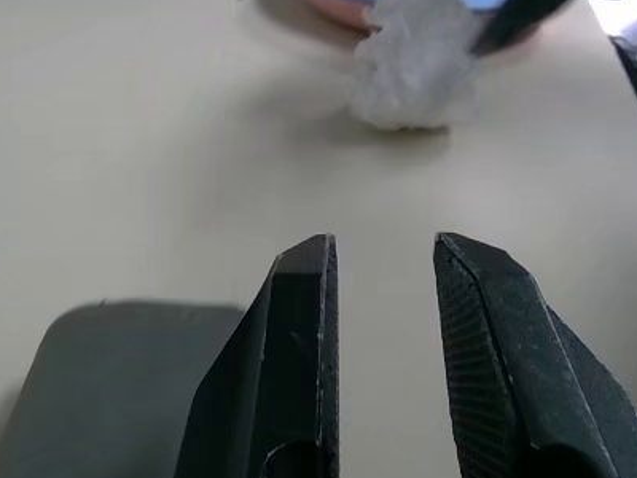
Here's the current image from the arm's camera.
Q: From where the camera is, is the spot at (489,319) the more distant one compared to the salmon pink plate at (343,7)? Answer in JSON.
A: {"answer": false}
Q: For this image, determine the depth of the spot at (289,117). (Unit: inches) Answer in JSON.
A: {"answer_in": 11.7}
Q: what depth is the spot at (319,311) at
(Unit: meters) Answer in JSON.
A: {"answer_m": 0.073}
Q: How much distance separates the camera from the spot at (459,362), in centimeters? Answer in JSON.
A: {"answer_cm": 8.2}
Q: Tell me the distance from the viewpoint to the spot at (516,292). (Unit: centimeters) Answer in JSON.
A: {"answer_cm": 7.5}
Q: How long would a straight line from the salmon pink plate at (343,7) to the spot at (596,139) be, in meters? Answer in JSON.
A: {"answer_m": 0.162}
